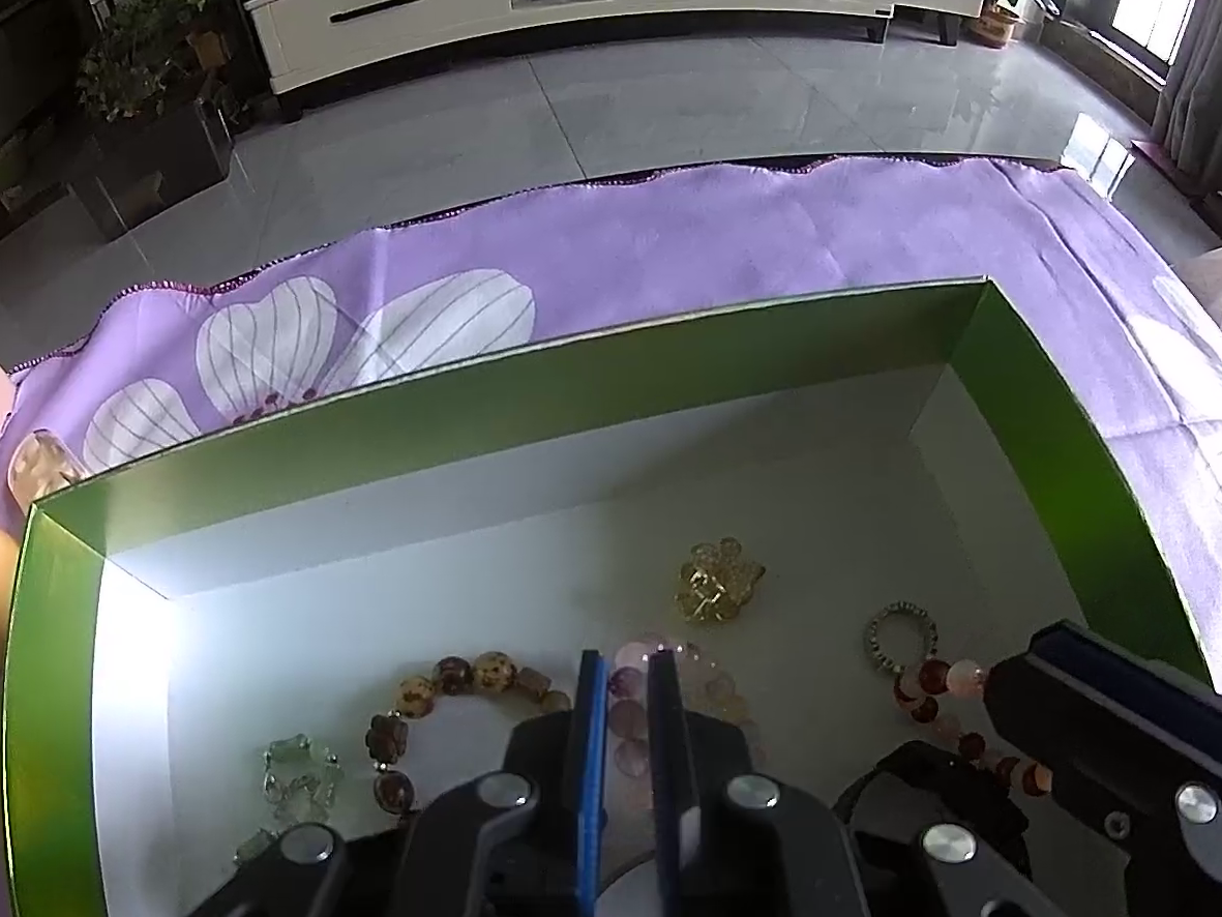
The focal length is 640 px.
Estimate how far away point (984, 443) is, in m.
0.16
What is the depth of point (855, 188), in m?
0.28
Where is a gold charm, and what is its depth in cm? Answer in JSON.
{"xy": [717, 581], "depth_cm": 17.3}
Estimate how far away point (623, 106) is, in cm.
114.5
